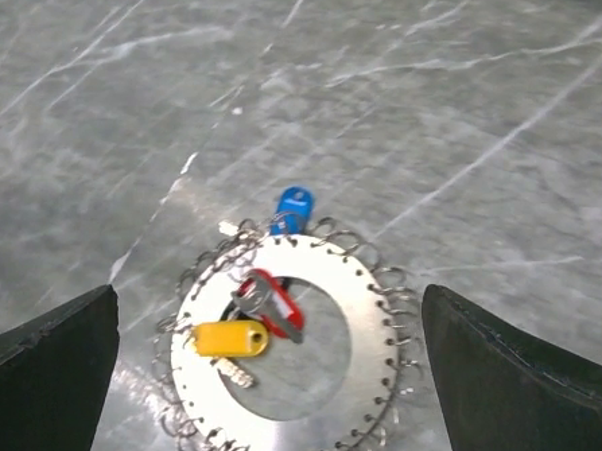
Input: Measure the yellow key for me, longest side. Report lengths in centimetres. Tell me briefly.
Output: Somewhere around 4.5 centimetres.
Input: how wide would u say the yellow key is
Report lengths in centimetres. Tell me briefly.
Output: Roughly 2.1 centimetres.
